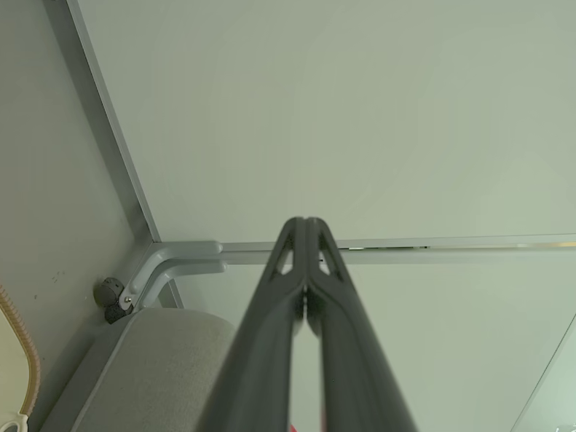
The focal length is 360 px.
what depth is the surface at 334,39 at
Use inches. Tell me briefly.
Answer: The depth of the surface at 334,39 is 24.8 inches.
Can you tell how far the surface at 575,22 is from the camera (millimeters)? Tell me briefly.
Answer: From the viewpoint of this photo, the surface at 575,22 is 576 millimeters away.
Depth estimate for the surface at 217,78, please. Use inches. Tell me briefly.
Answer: The surface at 217,78 is at a depth of 27.0 inches.
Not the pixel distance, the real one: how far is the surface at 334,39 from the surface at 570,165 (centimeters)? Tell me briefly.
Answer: Between the surface at 334,39 and the surface at 570,165, the distance is 56.3 centimeters.
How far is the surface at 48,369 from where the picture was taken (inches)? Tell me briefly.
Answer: The surface at 48,369 lies at roughly 25.6 inches from the camera.
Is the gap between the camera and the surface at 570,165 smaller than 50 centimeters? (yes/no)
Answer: No.
